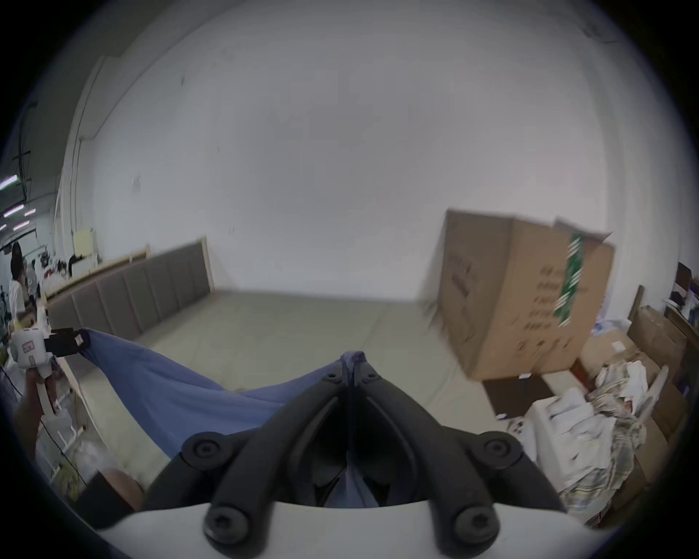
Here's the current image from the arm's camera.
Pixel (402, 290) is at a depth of 110.8cm.
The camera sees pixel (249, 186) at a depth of 105.3cm.
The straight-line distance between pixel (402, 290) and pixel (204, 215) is 138.6cm.
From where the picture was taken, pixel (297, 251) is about 113.6cm away.
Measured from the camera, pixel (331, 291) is 117.9cm away.
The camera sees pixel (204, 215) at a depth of 115.8cm.
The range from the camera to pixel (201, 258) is 118.0cm.
